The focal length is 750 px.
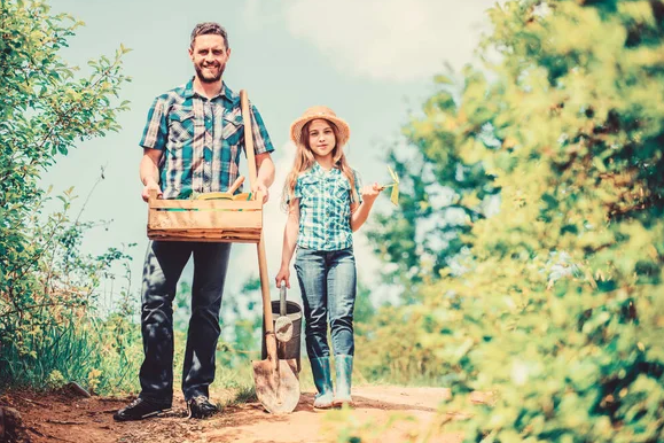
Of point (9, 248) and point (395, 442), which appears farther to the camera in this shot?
point (9, 248)

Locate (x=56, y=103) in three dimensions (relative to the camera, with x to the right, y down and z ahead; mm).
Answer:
(-2176, -929, 5937)

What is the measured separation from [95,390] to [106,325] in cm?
95

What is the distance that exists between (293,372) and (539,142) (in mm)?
3216

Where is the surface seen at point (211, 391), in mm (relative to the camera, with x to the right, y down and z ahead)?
(-1085, 1534, 6762)

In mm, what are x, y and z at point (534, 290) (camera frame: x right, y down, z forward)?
(703, 240, 2604)

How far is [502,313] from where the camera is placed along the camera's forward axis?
242 centimetres

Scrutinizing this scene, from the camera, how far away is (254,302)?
12520 millimetres

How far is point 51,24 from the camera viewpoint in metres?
5.88

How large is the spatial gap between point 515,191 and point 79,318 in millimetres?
5276

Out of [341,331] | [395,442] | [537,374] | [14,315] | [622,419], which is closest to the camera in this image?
[537,374]

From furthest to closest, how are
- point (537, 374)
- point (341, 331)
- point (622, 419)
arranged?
point (341, 331) → point (622, 419) → point (537, 374)

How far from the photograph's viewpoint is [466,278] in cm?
258

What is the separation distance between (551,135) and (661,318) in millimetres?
618

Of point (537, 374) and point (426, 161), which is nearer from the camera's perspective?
point (537, 374)

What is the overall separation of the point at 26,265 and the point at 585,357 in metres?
4.90

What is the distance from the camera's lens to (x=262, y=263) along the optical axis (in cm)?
507

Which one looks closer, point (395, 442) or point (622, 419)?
point (622, 419)

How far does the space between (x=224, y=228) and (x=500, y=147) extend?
7.70 feet

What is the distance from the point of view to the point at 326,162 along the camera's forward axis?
5309mm

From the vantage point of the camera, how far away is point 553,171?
2430 mm

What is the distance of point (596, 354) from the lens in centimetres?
222

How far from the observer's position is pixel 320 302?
16.8ft
